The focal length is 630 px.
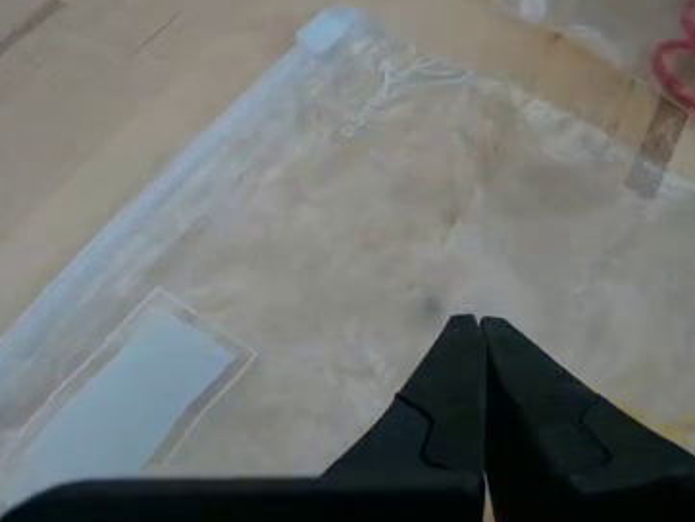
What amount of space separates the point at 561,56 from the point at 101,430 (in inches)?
6.34

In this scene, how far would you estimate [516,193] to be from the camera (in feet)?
0.53

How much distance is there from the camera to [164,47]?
0.589ft

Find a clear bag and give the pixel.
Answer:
[380,212]

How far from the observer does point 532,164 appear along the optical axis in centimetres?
16.6

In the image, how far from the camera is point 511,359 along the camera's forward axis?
0.08 meters

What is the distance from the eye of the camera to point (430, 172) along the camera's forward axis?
16.3 centimetres

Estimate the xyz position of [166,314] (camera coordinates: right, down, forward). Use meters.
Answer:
(-0.039, 0.012, 0.142)

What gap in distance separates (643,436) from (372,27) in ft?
0.51

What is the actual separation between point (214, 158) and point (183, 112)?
0.02 m

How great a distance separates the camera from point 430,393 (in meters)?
0.07

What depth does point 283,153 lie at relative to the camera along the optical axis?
6.45 inches

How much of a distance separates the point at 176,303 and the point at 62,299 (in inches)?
0.93

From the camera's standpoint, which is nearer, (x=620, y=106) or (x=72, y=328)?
(x=72, y=328)

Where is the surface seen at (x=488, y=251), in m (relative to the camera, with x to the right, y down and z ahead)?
(0.035, -0.002, 0.152)

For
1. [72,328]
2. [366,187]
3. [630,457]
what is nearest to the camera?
[630,457]

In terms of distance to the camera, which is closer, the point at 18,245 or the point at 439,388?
the point at 439,388

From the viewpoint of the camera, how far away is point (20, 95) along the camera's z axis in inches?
6.65
